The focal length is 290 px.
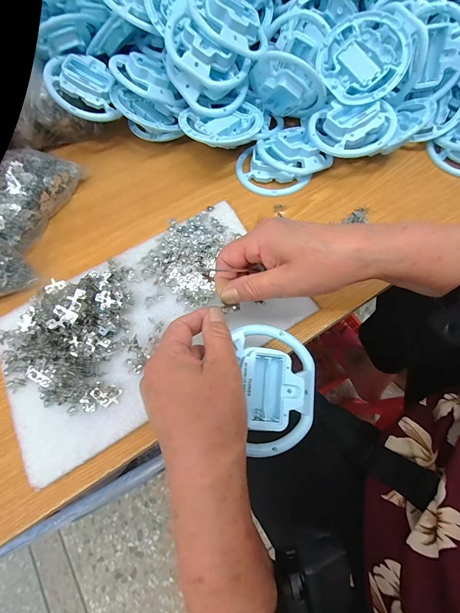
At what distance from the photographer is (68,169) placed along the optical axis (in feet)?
1.27

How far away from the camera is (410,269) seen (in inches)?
8.54

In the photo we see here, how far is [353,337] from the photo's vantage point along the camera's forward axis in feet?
2.92

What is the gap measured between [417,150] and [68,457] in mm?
571

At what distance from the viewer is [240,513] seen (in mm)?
163

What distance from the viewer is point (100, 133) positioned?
0.46 m

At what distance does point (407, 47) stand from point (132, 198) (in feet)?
1.28

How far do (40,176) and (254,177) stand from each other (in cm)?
27.4

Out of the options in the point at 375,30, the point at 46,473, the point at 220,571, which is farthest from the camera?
the point at 375,30

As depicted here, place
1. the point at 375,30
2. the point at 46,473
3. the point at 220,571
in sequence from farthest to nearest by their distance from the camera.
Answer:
the point at 375,30 > the point at 46,473 > the point at 220,571

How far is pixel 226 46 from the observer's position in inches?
13.12

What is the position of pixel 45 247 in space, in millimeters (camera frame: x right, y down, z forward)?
(-239, -77, 371)

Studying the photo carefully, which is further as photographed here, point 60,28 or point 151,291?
point 60,28

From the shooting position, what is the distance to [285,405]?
8.84 inches

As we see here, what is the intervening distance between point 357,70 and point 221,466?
1.536 ft

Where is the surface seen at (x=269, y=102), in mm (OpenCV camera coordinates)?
(56, -288, 404)

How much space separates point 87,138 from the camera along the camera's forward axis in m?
0.46

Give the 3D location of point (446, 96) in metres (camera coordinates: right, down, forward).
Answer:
(0.299, -0.291, 0.396)

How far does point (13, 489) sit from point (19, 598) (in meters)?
1.03

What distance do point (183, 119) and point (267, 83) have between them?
0.380 ft

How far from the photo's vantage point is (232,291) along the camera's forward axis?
24.9 cm

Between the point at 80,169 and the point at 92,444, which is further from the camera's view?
the point at 80,169

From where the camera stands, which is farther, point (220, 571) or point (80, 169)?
point (80, 169)
